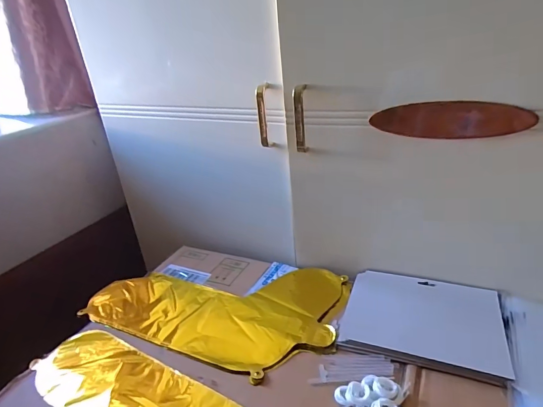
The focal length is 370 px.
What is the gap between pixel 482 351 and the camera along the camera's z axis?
1.538 ft

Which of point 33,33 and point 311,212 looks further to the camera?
point 33,33

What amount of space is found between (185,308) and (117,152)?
0.482 metres

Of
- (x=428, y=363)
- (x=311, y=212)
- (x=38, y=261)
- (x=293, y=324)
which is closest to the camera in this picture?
(x=428, y=363)

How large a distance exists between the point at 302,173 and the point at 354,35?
1.035ft

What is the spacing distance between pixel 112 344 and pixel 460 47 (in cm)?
79.1

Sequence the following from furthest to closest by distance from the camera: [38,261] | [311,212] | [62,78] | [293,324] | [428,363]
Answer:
1. [62,78]
2. [38,261]
3. [311,212]
4. [293,324]
5. [428,363]

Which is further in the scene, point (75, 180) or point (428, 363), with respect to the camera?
point (75, 180)

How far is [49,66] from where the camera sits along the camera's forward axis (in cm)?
100.8

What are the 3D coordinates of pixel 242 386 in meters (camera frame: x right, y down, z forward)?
(-0.036, 0.231, 0.462)

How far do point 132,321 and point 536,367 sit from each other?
0.566m

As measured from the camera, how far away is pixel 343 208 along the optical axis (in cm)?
65.2

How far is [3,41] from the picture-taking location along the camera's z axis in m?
1.046

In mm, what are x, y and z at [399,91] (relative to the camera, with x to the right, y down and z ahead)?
(255, -222, 728)

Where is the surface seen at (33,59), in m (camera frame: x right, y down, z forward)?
(-0.627, -0.379, 0.958)

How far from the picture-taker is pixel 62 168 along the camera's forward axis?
103.9 cm

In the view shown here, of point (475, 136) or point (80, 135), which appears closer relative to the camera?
point (475, 136)

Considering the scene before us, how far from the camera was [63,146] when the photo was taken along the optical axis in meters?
1.019

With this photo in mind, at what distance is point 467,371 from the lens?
17.95 inches

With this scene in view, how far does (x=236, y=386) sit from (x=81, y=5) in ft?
2.674

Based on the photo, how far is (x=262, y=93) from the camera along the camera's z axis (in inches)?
22.93

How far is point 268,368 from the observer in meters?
0.481

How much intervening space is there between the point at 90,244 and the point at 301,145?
765 millimetres
